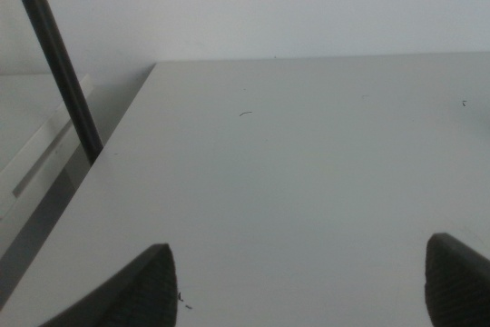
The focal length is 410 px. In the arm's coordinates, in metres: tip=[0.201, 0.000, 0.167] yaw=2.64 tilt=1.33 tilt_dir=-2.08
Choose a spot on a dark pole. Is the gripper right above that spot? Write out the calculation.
Dark pole: pixel (63, 77)
Going straight down, the gripper lands: below the picture
Error right in the picture ≈ -0.215 m
Error up in the picture ≈ 0.293 m
Picture right, in the arm's axes = (cos(yaw), sin(yaw)) = (cos(2.64), sin(2.64)) = (-0.877, 0.481)
Picture up, in the arm's axes = (-sin(yaw), cos(yaw)) = (-0.481, -0.877)
Move = error right × picture right + error up × picture up = -0.215 × (-0.877, 0.481) + 0.293 × (-0.481, -0.877) = (0.048, -0.360) m
New position = tip + move = (0.201, 0.000) + (0.048, -0.360) = (0.249, -0.360) m
Distance to move = √(0.048² + (-0.360)²) = 0.363 m
Lined up (within 0.02 m)? 0.363 ≥ 0.02, so no
